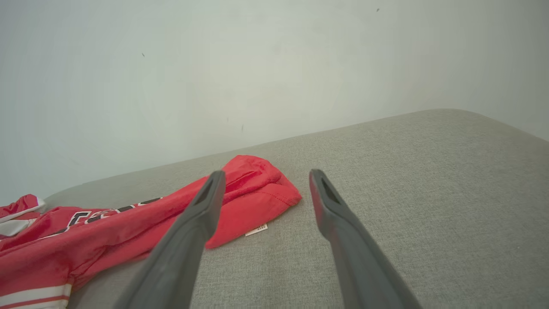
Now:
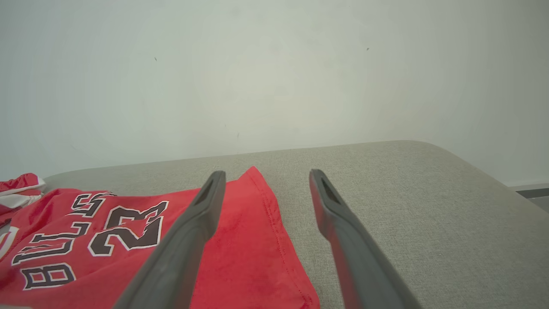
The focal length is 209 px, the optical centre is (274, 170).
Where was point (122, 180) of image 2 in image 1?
[122, 191]
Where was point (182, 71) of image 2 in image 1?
[172, 64]
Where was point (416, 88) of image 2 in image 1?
[436, 48]
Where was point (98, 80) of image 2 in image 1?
[85, 86]
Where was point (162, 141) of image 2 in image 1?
[163, 143]
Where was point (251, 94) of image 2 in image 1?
[251, 79]
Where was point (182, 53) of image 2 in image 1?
[170, 42]
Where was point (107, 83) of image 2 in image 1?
[95, 88]
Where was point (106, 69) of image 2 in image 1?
[92, 73]
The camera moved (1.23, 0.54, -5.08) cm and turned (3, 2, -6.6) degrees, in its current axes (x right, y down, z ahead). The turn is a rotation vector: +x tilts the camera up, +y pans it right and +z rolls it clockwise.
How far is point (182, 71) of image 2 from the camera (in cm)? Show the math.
Match in image 1: (172, 64)
Lens distortion: small
Corrected for the turn = (172, 64) rotated by (-3, -2, 6.6) degrees = (178, 65)
Shift in y = 65 - 71 = -6 px, too small to triangulate
Depth by eye ≈ 58.3 cm
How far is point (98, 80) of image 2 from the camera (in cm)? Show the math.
Match in image 1: (85, 86)
Lens distortion: too large to triangulate
Depth by eye ≈ 60.3 cm
